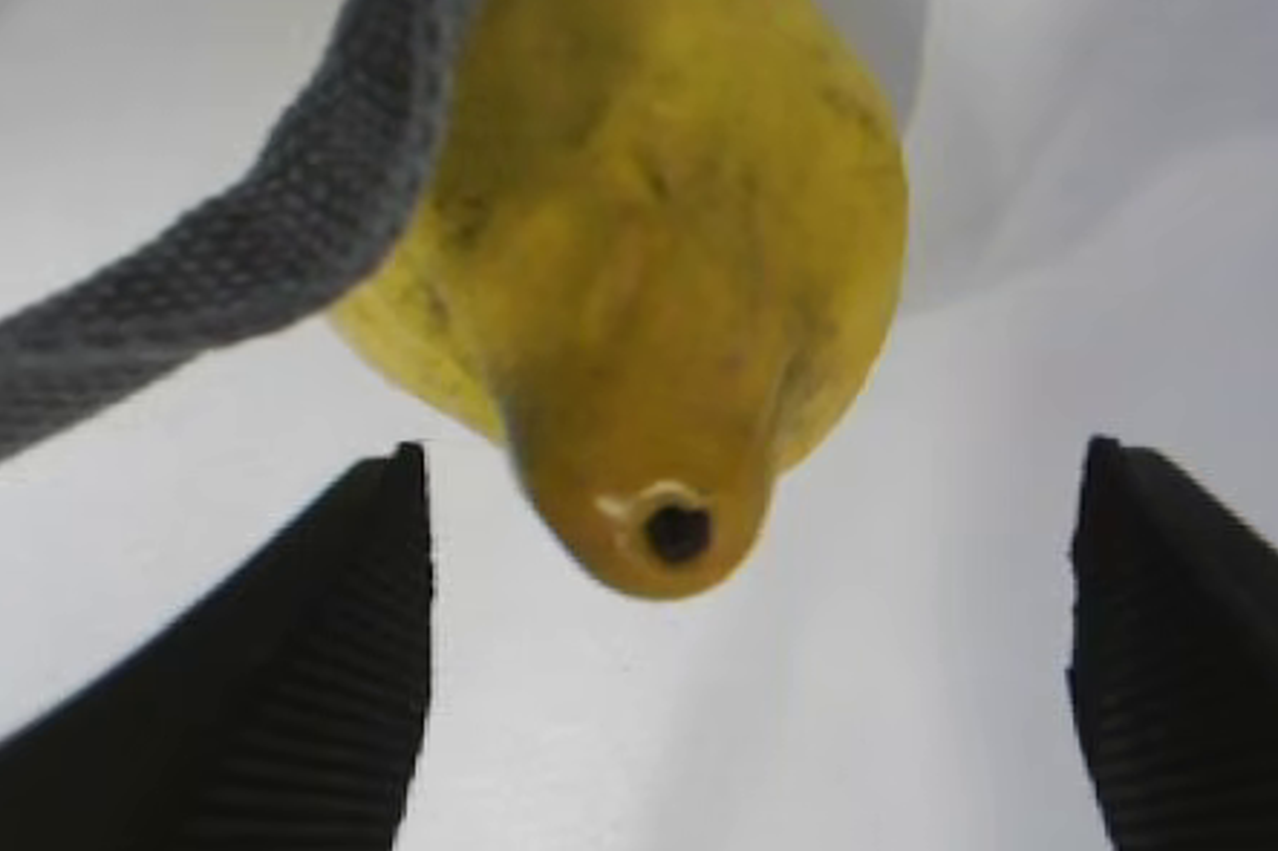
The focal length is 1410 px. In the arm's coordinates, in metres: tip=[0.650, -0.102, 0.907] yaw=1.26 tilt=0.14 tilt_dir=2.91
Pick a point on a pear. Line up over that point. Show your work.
Pear: at (650, 246)
Spot straight below the gripper: (745, 547)
Error right in the picture ≈ -0.008 m
Error up in the picture ≈ 0.023 m
Picture right, in the arm's axes = (cos(yaw), sin(yaw)) = (cos(1.26), sin(1.26)) = (0.306, 0.952)
Picture up, in the arm's axes = (-sin(yaw), cos(yaw)) = (-0.952, 0.306)
Move = error right * picture right + error up * picture up = -0.008 * (0.306, 0.952) + 0.023 * (-0.952, 0.306) = (-0.024, -0.001) m
Goal = tip + move = (0.650, -0.102) + (-0.024, -0.001) = (0.626, -0.103) m
Length of the move = sqrt((-0.024)^2 + (-0.001)^2) = 0.024 m
Lined up before moving (within 0.02 m)? 0.024 >= 0.02, so no
